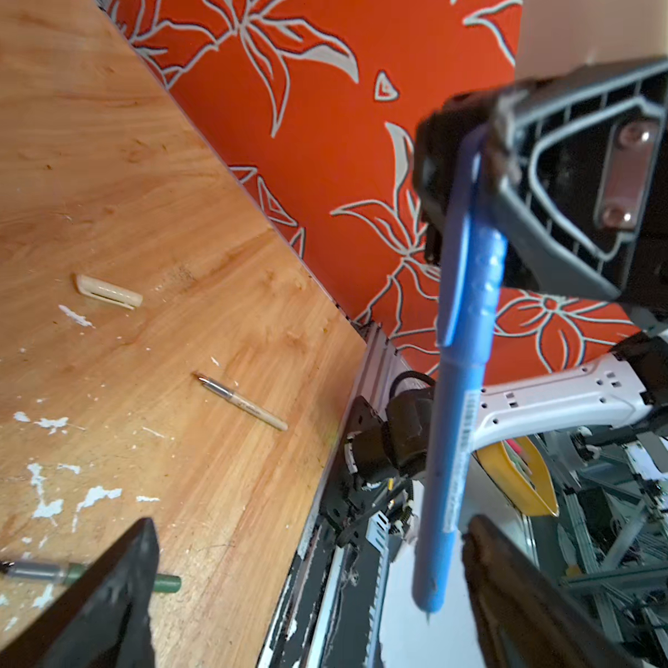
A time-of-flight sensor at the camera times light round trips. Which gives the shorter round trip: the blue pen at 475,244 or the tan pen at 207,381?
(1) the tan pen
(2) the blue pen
2
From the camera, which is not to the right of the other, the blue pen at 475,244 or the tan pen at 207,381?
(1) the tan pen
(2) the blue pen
1
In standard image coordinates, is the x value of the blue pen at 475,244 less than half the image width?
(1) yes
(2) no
2
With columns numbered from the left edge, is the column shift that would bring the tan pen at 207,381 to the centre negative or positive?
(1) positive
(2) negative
1
